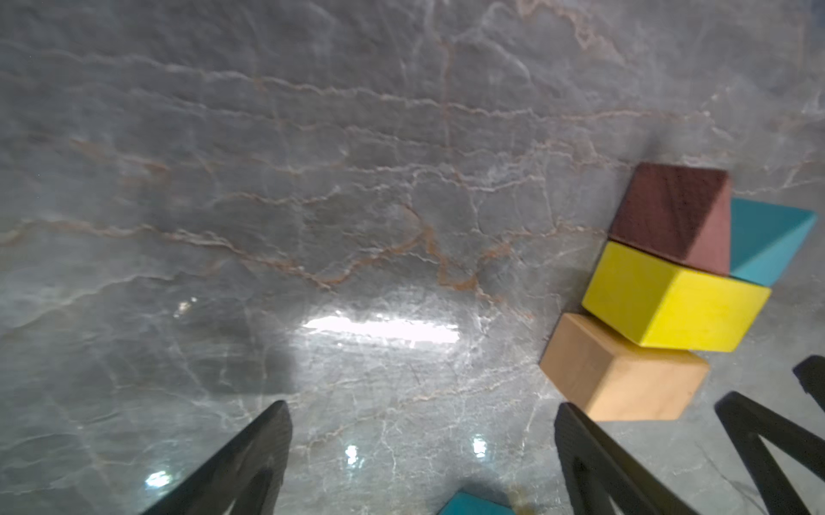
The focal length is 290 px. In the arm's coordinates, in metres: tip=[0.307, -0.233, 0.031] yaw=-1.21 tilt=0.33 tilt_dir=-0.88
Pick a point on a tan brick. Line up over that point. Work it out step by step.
Tan brick: pixel (621, 371)
Where the gripper would land: (403, 373)
Offset right in the picture ≈ 0.075 m
Offset up in the picture ≈ 0.006 m
Picture right, in the arm's axes = (cos(yaw), sin(yaw)) = (cos(-1.21), sin(-1.21)) = (0.353, -0.936)
Picture up, in the arm's axes = (-sin(yaw), cos(yaw)) = (0.936, 0.353)
Move = offset right × picture right + offset up × picture up = 0.075 × (0.353, -0.936) + 0.006 × (0.936, 0.353) = (0.032, -0.068) m
Goal = tip + move = (0.307, -0.233) + (0.032, -0.068) = (0.339, -0.301) m
Length of the move = √(0.032² + (-0.068)²) = 0.075 m
Already lined up (within 0.02 m)? 0.075 ≥ 0.02, so no
